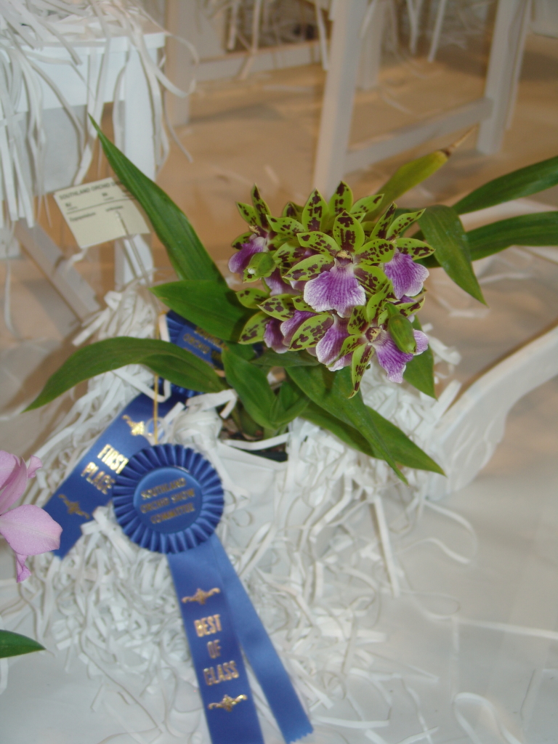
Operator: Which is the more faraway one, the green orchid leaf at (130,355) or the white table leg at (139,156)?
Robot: the white table leg
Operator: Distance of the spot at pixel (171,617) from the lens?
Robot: around 105.5 cm
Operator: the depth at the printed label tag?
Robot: around 113.4 cm
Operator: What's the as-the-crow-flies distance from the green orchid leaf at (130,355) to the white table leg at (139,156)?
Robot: around 37.2 cm
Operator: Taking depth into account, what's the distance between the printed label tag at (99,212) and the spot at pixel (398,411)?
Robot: around 37.8 cm
